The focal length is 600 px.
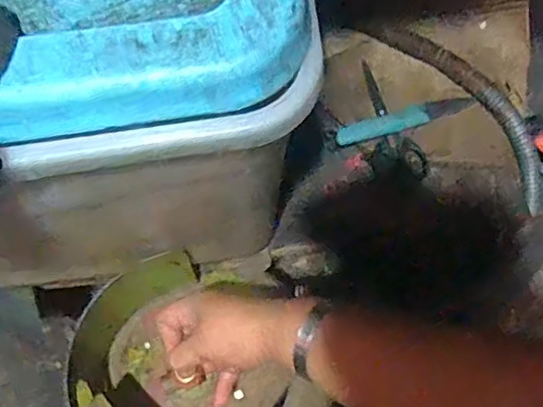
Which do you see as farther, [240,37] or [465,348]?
[465,348]

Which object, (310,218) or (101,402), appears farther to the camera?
(310,218)

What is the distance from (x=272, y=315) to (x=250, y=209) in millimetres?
157

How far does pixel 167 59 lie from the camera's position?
0.860ft

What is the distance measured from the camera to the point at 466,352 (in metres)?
0.610

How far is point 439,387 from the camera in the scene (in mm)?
600

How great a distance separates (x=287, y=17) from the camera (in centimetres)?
27.1

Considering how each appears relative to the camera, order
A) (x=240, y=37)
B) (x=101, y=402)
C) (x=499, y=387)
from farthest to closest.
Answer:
(x=499, y=387) > (x=101, y=402) > (x=240, y=37)

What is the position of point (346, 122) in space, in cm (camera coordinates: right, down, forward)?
(8.0, -8.7, 63.4)

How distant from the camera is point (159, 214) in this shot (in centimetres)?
59.6

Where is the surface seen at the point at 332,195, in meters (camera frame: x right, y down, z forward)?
(0.065, -0.008, 0.626)

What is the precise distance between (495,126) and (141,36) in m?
0.479

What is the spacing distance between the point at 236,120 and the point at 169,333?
264 mm

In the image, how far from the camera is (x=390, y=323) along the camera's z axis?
2.018ft

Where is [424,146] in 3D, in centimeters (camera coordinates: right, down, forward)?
(16.4, -6.1, 63.2)

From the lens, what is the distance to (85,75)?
26.1cm

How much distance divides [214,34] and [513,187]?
47.1 cm

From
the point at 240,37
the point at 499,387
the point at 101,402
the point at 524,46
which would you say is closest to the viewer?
the point at 240,37

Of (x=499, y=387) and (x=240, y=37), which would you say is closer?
(x=240, y=37)

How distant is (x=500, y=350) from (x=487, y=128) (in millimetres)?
236

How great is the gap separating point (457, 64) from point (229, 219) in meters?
0.305

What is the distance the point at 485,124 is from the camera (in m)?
0.635

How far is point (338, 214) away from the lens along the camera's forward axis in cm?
62.7
